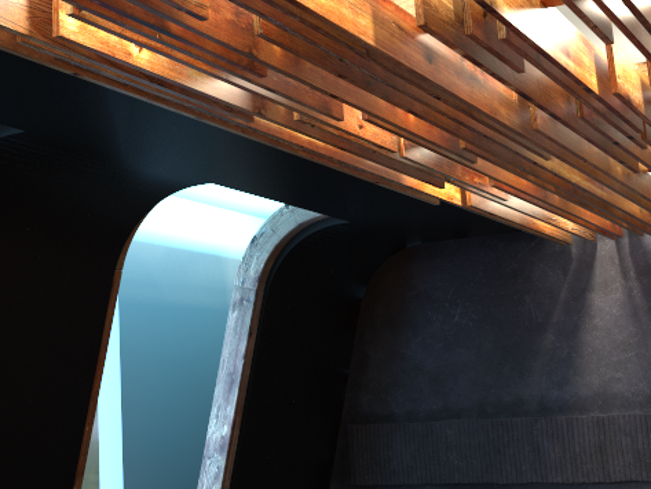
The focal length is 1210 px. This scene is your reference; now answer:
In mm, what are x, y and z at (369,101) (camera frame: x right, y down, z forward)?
(166, -545, 4594)

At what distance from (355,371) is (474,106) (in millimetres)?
5161

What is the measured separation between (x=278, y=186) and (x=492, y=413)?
10.6 feet

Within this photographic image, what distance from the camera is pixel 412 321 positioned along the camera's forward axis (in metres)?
9.39

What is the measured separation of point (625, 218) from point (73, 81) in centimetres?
445

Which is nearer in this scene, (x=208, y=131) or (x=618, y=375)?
(x=208, y=131)

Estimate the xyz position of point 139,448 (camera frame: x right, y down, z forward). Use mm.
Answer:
(-1338, 1455, 8749)

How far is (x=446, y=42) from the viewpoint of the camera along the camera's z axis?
3.77m

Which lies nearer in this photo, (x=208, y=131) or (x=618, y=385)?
(x=208, y=131)

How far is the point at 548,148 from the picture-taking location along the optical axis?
5.49 m

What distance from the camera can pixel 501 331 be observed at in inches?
358

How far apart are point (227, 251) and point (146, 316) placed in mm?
1399

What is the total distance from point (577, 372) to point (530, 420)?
48 centimetres

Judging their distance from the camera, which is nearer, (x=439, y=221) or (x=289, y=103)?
(x=289, y=103)

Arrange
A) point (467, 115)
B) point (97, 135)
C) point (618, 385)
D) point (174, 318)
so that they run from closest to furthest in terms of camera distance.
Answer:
point (467, 115)
point (97, 135)
point (618, 385)
point (174, 318)

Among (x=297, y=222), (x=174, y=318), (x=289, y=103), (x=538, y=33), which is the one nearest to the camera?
(x=538, y=33)

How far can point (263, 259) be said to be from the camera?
8.11 meters

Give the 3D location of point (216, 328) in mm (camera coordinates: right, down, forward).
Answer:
(-891, 679, 9914)

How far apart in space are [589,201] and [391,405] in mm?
2987

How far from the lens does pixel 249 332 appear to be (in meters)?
8.12

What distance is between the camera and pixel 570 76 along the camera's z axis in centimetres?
429

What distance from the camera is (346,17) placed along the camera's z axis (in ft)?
11.8

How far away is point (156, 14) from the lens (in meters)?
3.31
